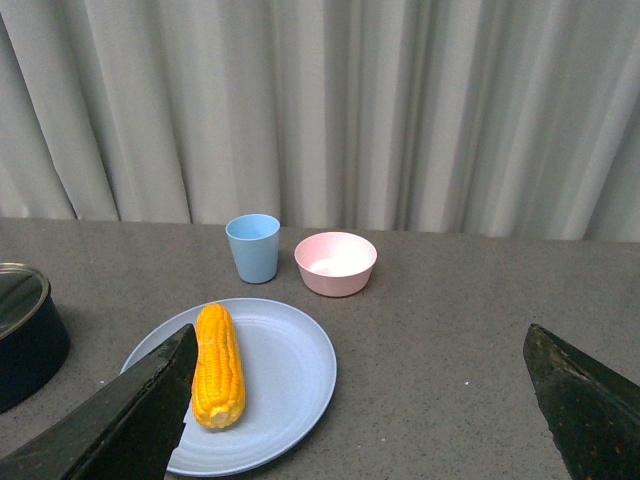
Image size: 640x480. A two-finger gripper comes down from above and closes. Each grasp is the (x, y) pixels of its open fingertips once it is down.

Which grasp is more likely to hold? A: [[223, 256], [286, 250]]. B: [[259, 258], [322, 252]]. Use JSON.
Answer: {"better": "A", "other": "finger_hits_object"}

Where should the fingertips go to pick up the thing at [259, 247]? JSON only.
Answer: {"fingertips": [[227, 257], [286, 248]]}

